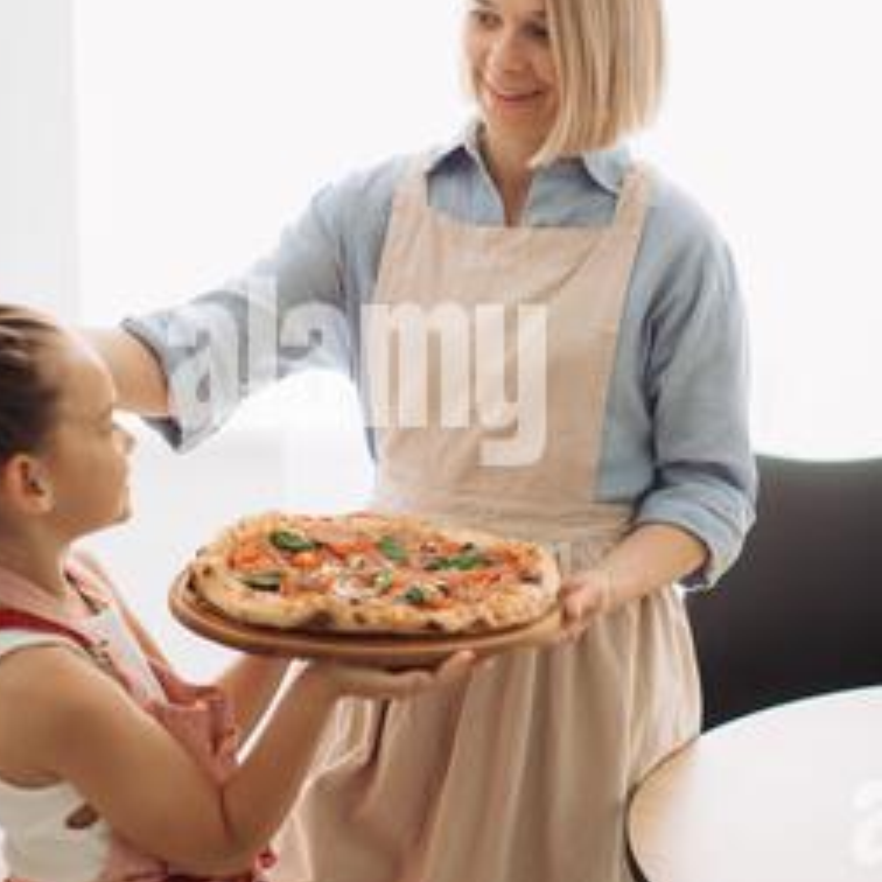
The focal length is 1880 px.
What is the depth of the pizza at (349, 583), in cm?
165.0
